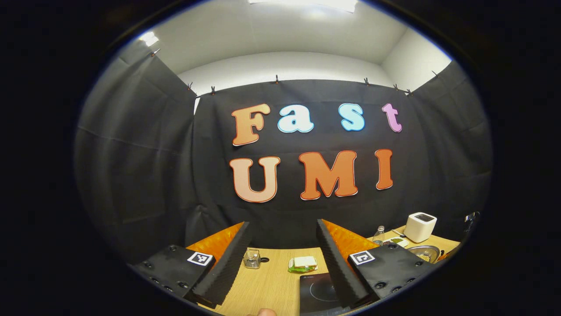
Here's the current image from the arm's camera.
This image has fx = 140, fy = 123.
How far off is pixel (202, 183) from whoever took this picture, in millimetres? A rough figure will do. Answer in a sentence. -> The range from the camera to pixel (202, 183) is 872 mm.
Which sits further from the lens, pixel (352, 121) or pixel (249, 91)? Answer in a sentence. -> From the camera's viewpoint, the farther of pixel (249, 91) and pixel (352, 121) is pixel (249, 91).
Looking from the camera, how much further away is pixel (386, 88) than pixel (369, 189), in millimetres? A rough figure will do. Answer in a sentence. -> Compared with pixel (369, 189), pixel (386, 88) is farther from the lens by 121 mm.
Quick one: depth of pixel (262, 159), in millimetres? A rough figure will do. Answer in a sentence. -> The z-distance from the camera to pixel (262, 159) is 880 mm.
